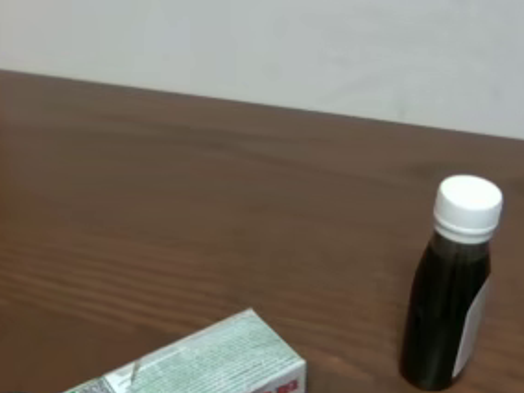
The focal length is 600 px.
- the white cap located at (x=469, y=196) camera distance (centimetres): 27.0
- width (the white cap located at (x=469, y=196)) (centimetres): 2.9
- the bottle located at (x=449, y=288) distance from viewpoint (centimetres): 28.6
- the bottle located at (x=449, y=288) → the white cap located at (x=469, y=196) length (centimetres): 4.7
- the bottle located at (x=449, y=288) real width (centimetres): 3.4
